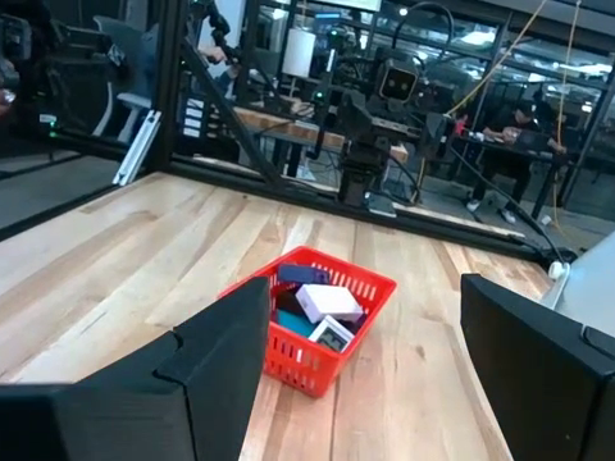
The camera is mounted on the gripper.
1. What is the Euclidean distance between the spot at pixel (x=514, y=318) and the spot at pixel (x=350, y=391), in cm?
28.9 centimeters
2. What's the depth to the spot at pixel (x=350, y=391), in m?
0.342 meters
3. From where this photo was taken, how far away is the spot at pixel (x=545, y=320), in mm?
74 millimeters
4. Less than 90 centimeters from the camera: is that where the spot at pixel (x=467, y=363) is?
Yes
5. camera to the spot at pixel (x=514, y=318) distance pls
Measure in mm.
77 millimeters
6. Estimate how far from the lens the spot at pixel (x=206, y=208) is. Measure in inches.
26.0 inches
